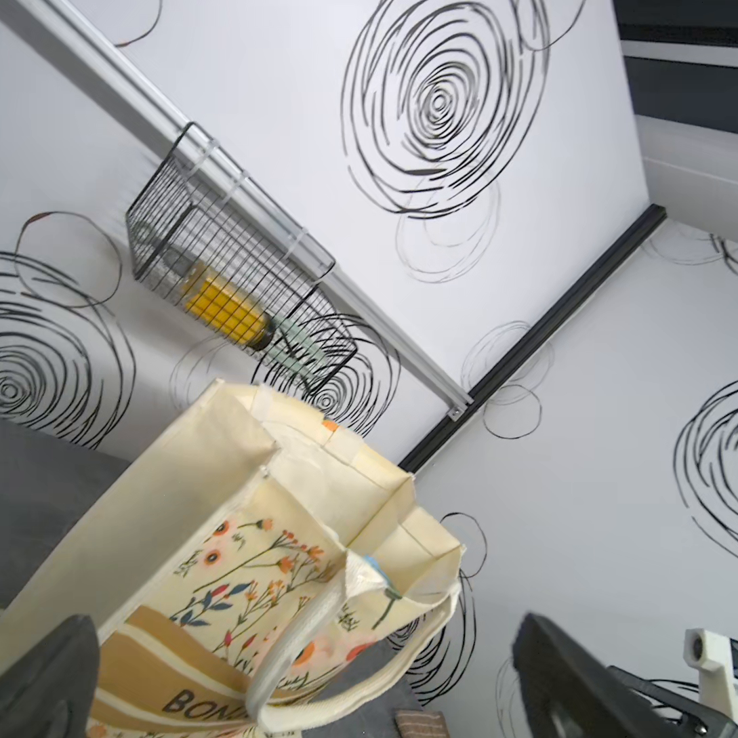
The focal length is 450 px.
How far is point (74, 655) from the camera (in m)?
0.085
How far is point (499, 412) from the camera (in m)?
0.982
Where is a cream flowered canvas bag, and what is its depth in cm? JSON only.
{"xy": [256, 550], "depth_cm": 30.1}
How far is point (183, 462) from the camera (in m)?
0.347
